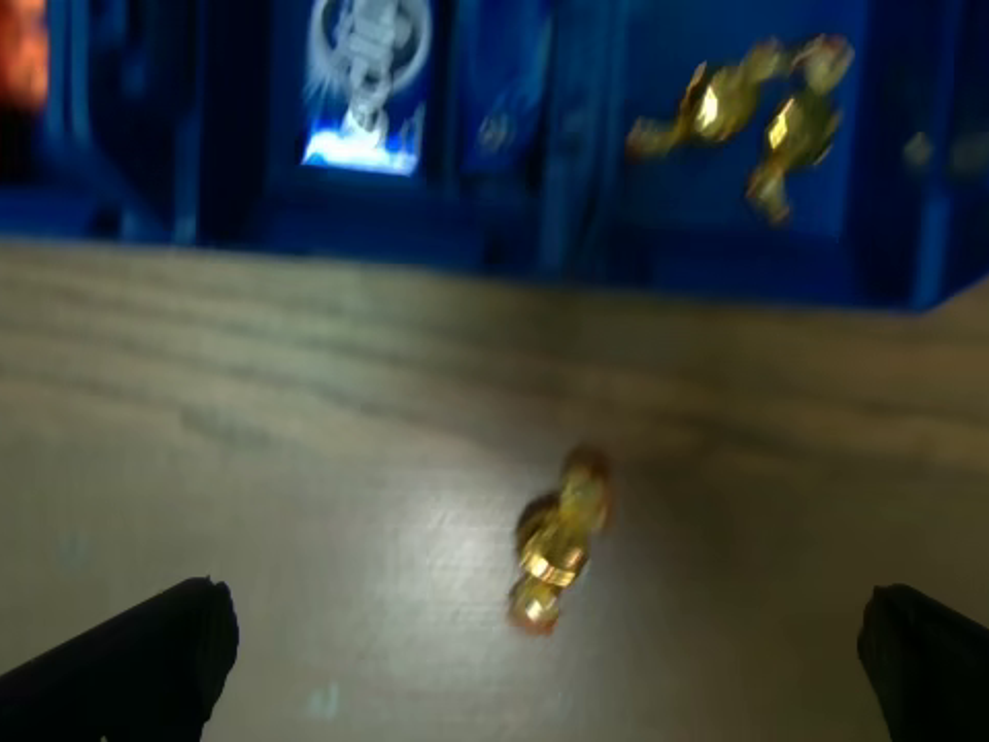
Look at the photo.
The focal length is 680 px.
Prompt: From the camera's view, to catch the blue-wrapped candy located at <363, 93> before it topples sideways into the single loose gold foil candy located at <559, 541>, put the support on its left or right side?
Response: right

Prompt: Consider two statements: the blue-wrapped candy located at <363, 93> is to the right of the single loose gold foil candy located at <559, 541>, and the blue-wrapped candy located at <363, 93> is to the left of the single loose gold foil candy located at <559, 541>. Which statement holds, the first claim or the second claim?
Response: the second claim

